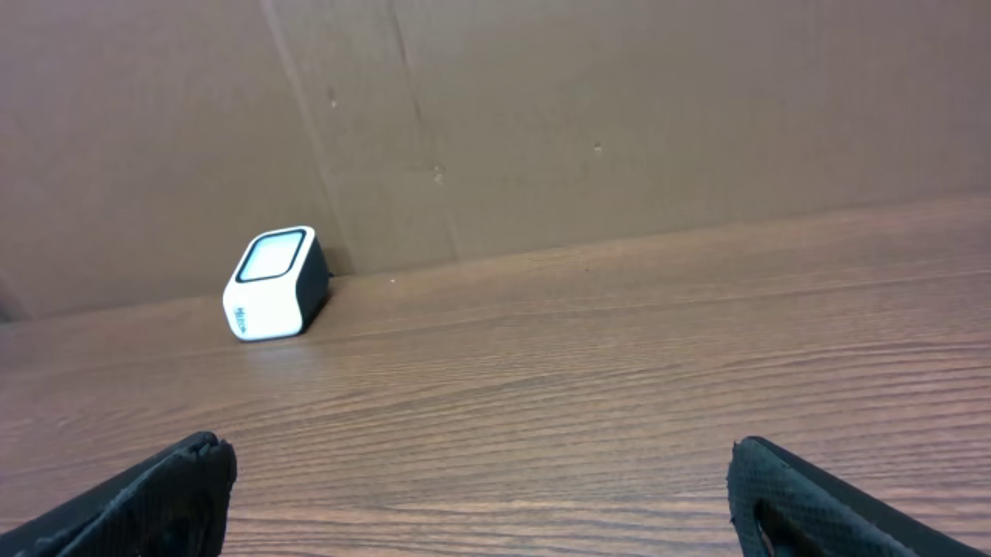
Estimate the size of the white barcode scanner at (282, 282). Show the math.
True size ≈ 12.0 cm
Edge pixels: (224, 294), (329, 273)
Size in the image = sqrt((329 - 224)^2 + (294 - 273)^2) = 107 px
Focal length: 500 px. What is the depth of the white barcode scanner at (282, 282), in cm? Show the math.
Distance = focal length * true size / size in the image = 500 * 12.0 / 107 = 56.1 cm
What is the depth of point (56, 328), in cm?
74.7
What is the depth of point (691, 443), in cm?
31.6
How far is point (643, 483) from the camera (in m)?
0.298
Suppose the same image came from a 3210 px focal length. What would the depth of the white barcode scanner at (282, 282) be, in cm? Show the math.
Distance = focal length * true size / size in the image = 3210 * 12.0 / 107 = 360.0 cm
